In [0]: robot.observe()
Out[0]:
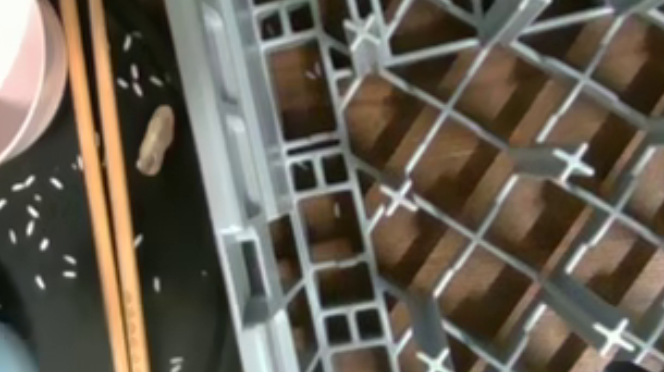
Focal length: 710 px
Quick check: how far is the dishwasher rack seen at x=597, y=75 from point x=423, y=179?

That's roughly 3.2 inches.

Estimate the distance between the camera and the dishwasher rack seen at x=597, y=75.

The depth is 11.9 inches.

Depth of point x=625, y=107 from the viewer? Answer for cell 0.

About 11.6 inches from the camera.

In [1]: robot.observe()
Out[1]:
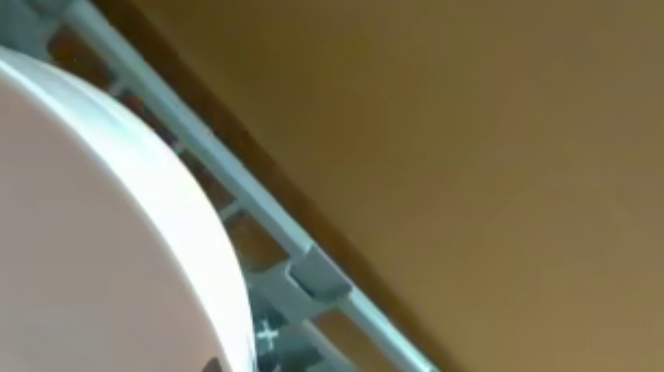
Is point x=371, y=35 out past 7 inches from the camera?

Yep.

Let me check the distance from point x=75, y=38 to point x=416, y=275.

Straight line: 11.4 inches.

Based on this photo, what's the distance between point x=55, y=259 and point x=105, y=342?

Around 0.7 inches, point to point.

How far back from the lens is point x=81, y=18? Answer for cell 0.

Looks like 12.7 inches.

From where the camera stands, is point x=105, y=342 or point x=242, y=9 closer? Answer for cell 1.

Point x=105, y=342 sits closer.

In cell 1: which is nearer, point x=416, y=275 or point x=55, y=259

That's point x=55, y=259.

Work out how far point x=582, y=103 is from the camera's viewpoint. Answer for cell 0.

Approximately 11.9 inches.

